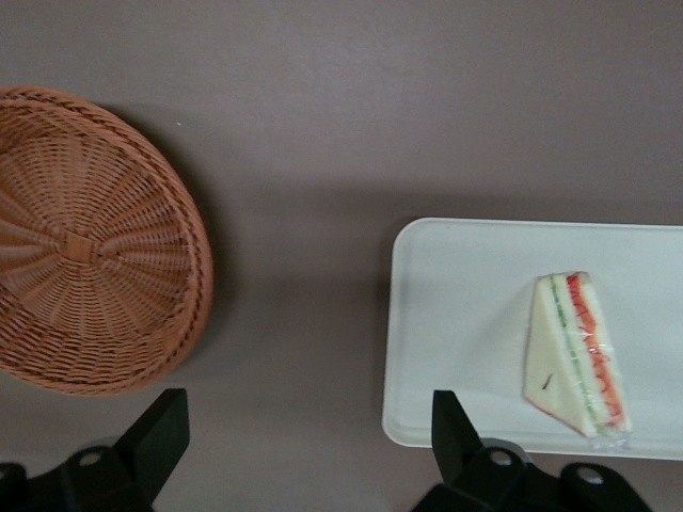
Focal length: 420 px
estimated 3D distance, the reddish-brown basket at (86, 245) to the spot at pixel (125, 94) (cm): 15.4
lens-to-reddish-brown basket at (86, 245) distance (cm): 41.5
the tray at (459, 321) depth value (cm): 42.9
